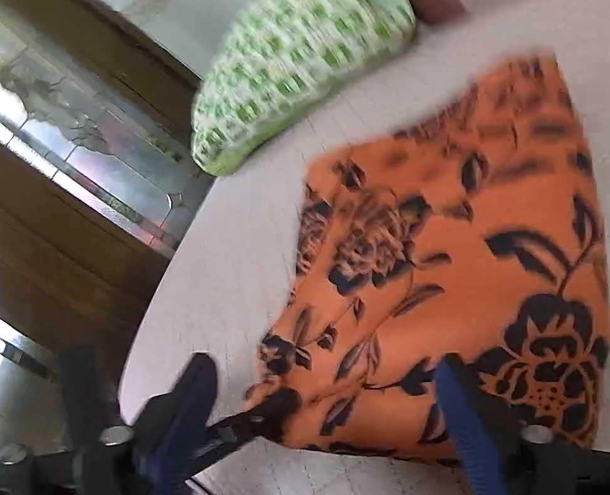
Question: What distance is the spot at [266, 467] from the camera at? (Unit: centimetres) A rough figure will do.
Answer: 26 cm

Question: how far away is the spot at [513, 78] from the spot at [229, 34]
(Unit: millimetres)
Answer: 629 mm

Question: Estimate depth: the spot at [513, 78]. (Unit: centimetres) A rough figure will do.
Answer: 23 cm

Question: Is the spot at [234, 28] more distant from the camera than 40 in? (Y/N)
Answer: N

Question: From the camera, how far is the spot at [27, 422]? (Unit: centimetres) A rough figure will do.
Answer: 84 cm

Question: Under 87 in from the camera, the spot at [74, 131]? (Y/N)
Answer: Y

